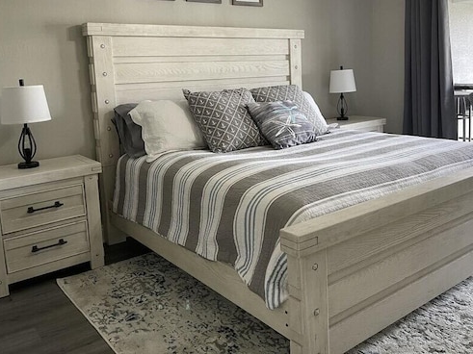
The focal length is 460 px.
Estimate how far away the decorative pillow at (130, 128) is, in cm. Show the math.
Endpoints: (123, 104), (134, 158)
True size ≈ 38.1 cm
Size in pixels = √((134 - 123)² + (158 - 104)²) = 55 px
Depth = focal length · true size / size in pixels = 460 · 38.1 / 55 = 318.7 cm
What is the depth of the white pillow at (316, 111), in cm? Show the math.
Endpoints: (307, 92), (326, 126)
True size ≈ 31.6 cm
Size in pixels = √((326 - 307)² + (126 - 92)²) = 39 px
Depth = focal length · true size / size in pixels = 460 · 31.6 / 39 = 372.7 cm
